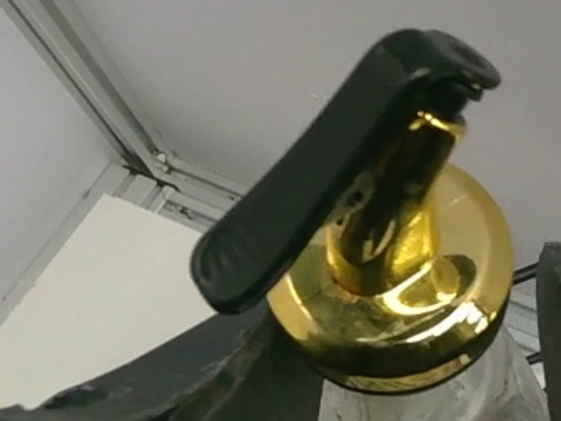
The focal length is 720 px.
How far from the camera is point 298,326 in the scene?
109 millimetres

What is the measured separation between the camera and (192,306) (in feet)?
1.90

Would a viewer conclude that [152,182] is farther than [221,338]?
Yes

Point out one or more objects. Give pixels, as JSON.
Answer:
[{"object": "glass bottle", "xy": [401, 269]}]

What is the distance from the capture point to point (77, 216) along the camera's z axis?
0.66 m

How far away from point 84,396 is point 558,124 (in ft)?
1.03

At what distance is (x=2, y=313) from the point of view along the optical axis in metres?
0.62

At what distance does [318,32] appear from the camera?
0.40 metres

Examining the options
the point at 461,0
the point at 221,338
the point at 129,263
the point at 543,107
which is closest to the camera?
the point at 221,338

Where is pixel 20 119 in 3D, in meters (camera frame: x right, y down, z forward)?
(-0.189, -0.069, 0.591)

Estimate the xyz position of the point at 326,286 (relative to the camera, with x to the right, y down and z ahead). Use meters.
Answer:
(0.007, 0.012, 0.113)

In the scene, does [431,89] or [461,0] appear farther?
[461,0]

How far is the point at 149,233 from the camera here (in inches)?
24.64

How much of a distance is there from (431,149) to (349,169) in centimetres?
1.1

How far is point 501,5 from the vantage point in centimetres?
30.5

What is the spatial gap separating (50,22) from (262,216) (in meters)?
0.51

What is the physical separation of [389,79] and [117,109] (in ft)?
1.91

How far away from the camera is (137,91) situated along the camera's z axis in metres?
0.61
